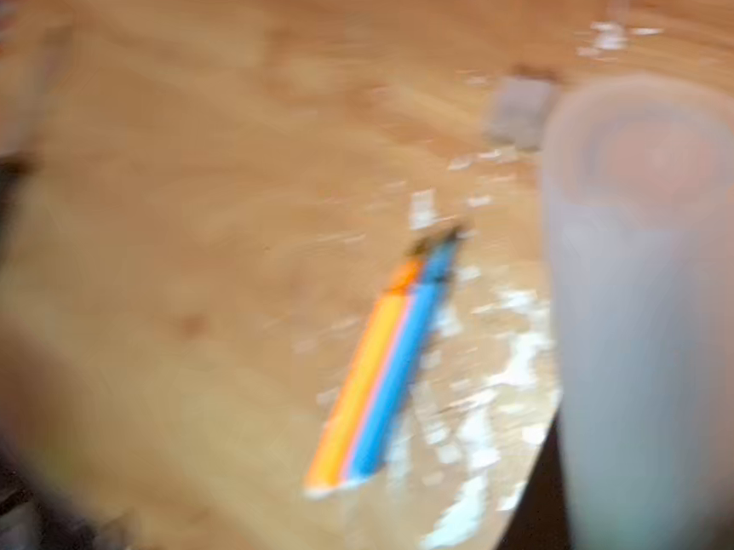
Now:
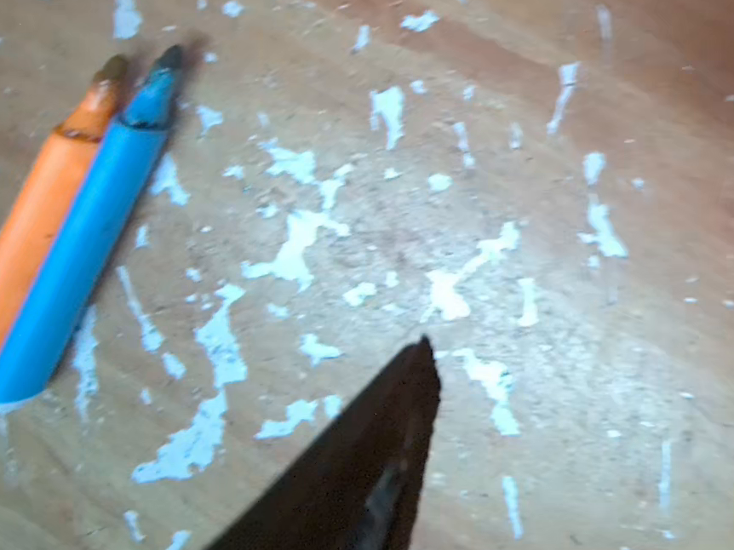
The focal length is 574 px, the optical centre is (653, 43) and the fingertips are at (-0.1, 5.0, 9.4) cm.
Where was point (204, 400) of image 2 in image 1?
[465, 482]
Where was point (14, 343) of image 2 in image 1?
[358, 438]
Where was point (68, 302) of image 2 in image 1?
[387, 408]
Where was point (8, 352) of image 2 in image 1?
[355, 445]
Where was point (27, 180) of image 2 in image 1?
[367, 326]
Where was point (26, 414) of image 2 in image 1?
[360, 497]
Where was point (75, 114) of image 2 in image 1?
[396, 279]
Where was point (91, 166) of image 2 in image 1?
[405, 311]
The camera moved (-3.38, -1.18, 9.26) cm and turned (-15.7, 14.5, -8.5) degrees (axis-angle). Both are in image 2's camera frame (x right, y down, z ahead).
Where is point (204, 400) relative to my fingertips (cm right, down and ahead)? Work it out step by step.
Same point in image 1: (465, 482)
Lens distortion: small, but non-square pixels can throw off triangulation
Depth by eye ≈ 19.3 cm
Right of the camera ≈ -15.1 cm
Down from the camera ≈ 11.3 cm
From the fingertips = (right, down, depth) − fingertips = (-15.1, 11.3, 19.3) − (-0.1, 5.0, 9.4) = (-15.0, 6.3, 9.9) cm
Between the fingers? no
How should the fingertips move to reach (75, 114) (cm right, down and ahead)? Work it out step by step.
Same point in image 1: (396, 279)
Lens distortion: small
With the camera's turn undone = (396, 279) rotated by (15.7, -14.5, 8.5) degrees = (196, 79)
Disparity in x = 196 − 75 = 121 px
Pixels from centre = 196 − 653 = -457 px
Depth = (focal length × move right − pixels from centre × move ahead) / disparity = (574 × (-3.38) − (-457) × 9.26) / 121 = (-1940.12 − (-4231.82)) / 121 = 2291.7 / 121 = 18.9 cm
Right of the camera ≈ -19.1 cm
Down from the camera ≈ 2.2 cm
From the fingertips = (right, down, depth) − fingertips = (-19.1, 2.2, 18.9) − (-0.1, 5.0, 9.4) = (-19.0, -2.8, 9.5) cm
Between the fingers? no
